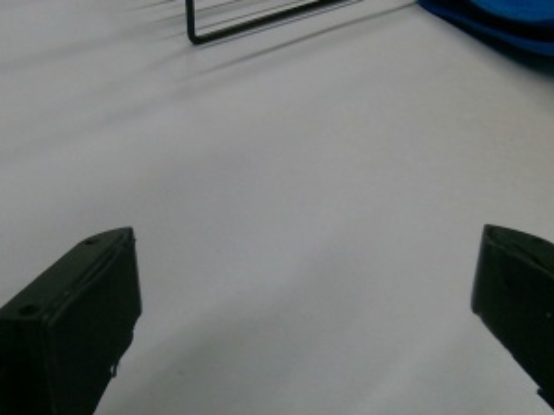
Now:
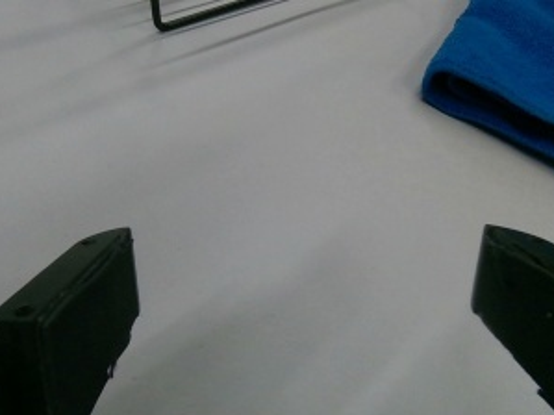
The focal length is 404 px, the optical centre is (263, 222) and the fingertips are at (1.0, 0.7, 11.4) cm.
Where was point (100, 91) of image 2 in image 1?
[137, 101]
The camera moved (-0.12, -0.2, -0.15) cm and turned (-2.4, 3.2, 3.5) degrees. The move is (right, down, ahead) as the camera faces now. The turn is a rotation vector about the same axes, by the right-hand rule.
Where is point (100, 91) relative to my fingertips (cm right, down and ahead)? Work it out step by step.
Same point in image 1: (137, 101)
Lens distortion: small
Corrected for the turn = (137, 101) rotated by (2.4, -3.2, -3.5) degrees = (102, 89)
Shift in x = 102 - 100 = 2 px, too small to triangulate
Depth: about 18.9 cm
Right of the camera = (x - centre x) * depth / focal length = (100 - 263) * 18.9 / 404 = -7.6 cm
Down from the camera = (y - centre y) * depth / focal length = (91 - 222) * 18.9 / 404 = -6.1 cm
Offset = (right, down, depth) - fingertips = (-7.6, -6.1, 18.9) - (1.0, 0.7, 11.4) = (-8.6, -6.8, 7.5) cm
Between the fingers? no
